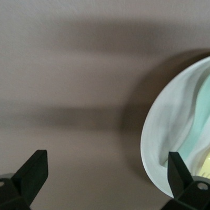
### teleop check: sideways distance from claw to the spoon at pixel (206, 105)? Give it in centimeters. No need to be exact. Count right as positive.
11

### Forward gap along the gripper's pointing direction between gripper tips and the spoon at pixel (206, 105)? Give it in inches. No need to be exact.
3

